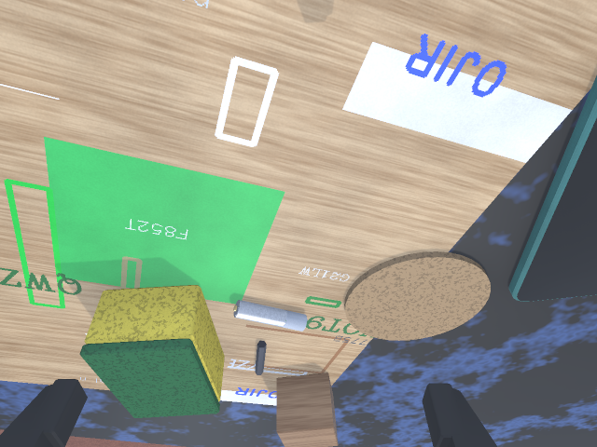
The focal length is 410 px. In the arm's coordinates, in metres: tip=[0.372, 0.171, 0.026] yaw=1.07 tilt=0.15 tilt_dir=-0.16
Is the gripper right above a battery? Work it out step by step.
Battery: pixel (270, 316)
Spot straight below the gripper: (261, 178)
Offset right in the picture ≈ -0.001 m
Offset up in the picture ≈ -0.096 m
Picture right, in the arm's axes = (cos(yaw), sin(yaw)) = (cos(1.07), sin(1.07)) = (0.480, 0.877)
Picture up, in the arm's axes = (-sin(yaw), cos(yaw)) = (-0.877, 0.480)
Move = offset right × picture right + offset up × picture up = -0.001 × (0.480, 0.877) + (-0.096) × (-0.877, 0.480) = (0.084, -0.047) m
New position = tip + move = (0.372, 0.171) + (0.084, -0.047) = (0.456, 0.124) m
Length of the move = √(0.084² + (-0.047)²) = 0.096 m
Lined up (within 0.02 m)? 0.096 ≥ 0.02, so no
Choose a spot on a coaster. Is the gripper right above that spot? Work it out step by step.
Coaster: pixel (417, 296)
Spot straight below the gripper: (261, 178)
Offset right in the picture ≈ 0.087 m
Offset up in the picture ≈ -0.088 m
Picture right, in the arm's axes = (cos(yaw), sin(yaw)) = (cos(1.07), sin(1.07)) = (0.480, 0.877)
Picture up, in the arm's axes = (-sin(yaw), cos(yaw)) = (-0.877, 0.480)
Move = offset right × picture right + offset up × picture up = 0.087 × (0.480, 0.877) + (-0.088) × (-0.877, 0.480) = (0.119, 0.034) m
New position = tip + move = (0.372, 0.171) + (0.119, 0.034) = (0.491, 0.205) m
Length of the move = √(0.119² + 0.034²) = 0.124 m
Lined up (within 0.02 m)? 0.124 ≥ 0.02, so no
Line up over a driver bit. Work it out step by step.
Driver bit: pixel (260, 358)
Spot straight below the gripper: (261, 178)
Offset right in the picture ≈ -0.011 m
Offset up in the picture ≈ -0.153 m
Picture right, in the arm's axes = (cos(yaw), sin(yaw)) = (cos(1.07), sin(1.07)) = (0.480, 0.877)
Picture up, in the arm's axes = (-sin(yaw), cos(yaw)) = (-0.877, 0.480)
Move = offset right × picture right + offset up × picture up = -0.011 × (0.480, 0.877) + (-0.153) × (-0.877, 0.480) = (0.129, -0.083) m
New position = tip + move = (0.372, 0.171) + (0.129, -0.083) = (0.501, 0.088) m
Length of the move = √(0.129² + (-0.083)²) = 0.153 m
Lined up before moving (within 0.02 m)? 0.153 ≥ 0.02, so no
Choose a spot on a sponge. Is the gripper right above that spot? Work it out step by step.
Sponge: pixel (157, 350)
Spot straight below the gripper: (261, 178)
Offset right in the picture ≈ -0.055 m
Offset up in the picture ≈ -0.075 m
Picture right, in the arm's axes = (cos(yaw), sin(yaw)) = (cos(1.07), sin(1.07)) = (0.480, 0.877)
Picture up, in the arm's axes = (-sin(yaw), cos(yaw)) = (-0.877, 0.480)
Move = offset right × picture right + offset up × picture up = -0.055 × (0.480, 0.877) + (-0.075) × (-0.877, 0.480) = (0.039, -0.084) m
New position = tip + move = (0.372, 0.171) + (0.039, -0.084) = (0.411, 0.087) m
Length of the move = √(0.039² + (-0.084)²) = 0.093 m
Lined up (within 0.02 m)? 0.093 ≥ 0.02, so no
